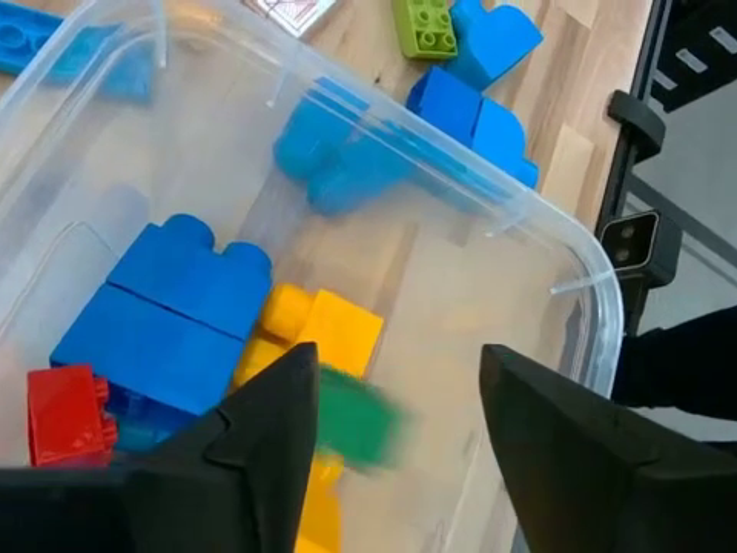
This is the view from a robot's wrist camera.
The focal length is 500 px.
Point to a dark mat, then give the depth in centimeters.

No dark mat in view.

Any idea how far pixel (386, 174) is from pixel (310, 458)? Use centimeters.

Around 21.1 cm.

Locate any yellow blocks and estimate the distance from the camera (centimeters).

(327, 329), 24.9 cm

